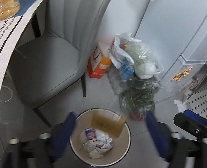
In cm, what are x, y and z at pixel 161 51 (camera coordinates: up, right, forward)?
(23.7, 41.0, 73.2)

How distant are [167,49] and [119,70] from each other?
1.340 ft

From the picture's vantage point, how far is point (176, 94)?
1182 millimetres

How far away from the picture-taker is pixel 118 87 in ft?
3.151

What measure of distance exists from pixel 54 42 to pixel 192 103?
5.314 ft

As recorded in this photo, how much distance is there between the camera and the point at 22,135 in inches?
26.22

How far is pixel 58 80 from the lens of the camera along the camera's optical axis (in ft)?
1.624

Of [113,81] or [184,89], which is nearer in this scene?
[113,81]

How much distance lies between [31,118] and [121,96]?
0.764m

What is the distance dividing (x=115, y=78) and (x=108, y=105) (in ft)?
0.777

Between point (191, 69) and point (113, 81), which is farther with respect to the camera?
point (113, 81)

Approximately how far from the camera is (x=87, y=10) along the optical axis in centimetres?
43.5

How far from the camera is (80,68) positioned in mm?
549

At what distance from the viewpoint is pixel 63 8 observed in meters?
0.539

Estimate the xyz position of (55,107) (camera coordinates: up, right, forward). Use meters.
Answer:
(-0.189, -0.381, 0.852)

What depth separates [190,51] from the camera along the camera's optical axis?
50.8 cm

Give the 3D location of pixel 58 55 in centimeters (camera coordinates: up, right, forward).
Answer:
(15.4, -24.6, 58.0)

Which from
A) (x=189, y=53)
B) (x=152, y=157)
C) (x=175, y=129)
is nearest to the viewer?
(x=189, y=53)

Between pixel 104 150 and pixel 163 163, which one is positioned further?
pixel 163 163

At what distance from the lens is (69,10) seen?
1.745ft

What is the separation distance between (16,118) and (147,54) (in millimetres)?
1125

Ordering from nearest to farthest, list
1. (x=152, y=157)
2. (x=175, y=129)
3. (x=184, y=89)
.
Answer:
(x=152, y=157) → (x=175, y=129) → (x=184, y=89)

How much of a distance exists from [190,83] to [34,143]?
1466mm
